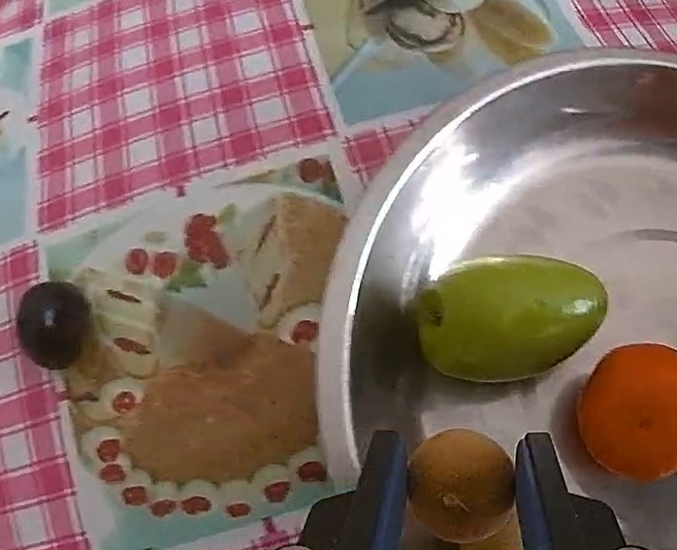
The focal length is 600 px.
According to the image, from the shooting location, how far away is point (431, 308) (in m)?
0.164

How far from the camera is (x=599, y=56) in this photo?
0.186m

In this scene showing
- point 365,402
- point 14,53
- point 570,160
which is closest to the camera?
point 365,402

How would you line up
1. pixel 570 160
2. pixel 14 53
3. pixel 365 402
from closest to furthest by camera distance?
pixel 365 402, pixel 570 160, pixel 14 53

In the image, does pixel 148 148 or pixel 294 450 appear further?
pixel 148 148

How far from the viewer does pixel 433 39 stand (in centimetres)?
23.5

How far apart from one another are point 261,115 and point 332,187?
44 millimetres

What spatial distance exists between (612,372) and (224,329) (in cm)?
12.0

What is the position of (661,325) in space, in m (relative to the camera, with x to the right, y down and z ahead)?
(0.110, 0.017, 0.182)

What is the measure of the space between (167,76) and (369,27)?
87 mm

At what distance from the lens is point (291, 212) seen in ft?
0.676

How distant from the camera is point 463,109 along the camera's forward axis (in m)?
0.179

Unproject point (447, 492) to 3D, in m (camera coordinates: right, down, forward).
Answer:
(0.021, 0.045, 0.116)

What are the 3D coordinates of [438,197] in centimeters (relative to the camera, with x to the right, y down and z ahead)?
(3.1, -2.4, 18.3)

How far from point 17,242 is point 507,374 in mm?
186

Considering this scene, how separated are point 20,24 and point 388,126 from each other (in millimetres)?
203

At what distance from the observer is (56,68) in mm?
243

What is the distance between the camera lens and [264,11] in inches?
9.65

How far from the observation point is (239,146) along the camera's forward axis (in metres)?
0.218

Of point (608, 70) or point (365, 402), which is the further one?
point (608, 70)

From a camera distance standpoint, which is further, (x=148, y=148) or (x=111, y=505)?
(x=148, y=148)

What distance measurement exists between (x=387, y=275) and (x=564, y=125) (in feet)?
0.291

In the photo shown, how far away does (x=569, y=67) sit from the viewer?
0.184m
